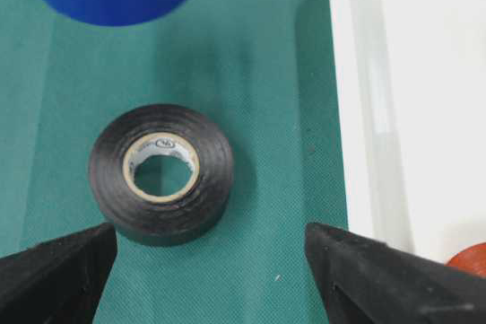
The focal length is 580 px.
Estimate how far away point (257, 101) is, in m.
0.314
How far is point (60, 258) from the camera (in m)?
0.119
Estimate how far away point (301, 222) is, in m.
0.289
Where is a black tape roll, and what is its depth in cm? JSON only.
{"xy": [173, 130], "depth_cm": 28.6}
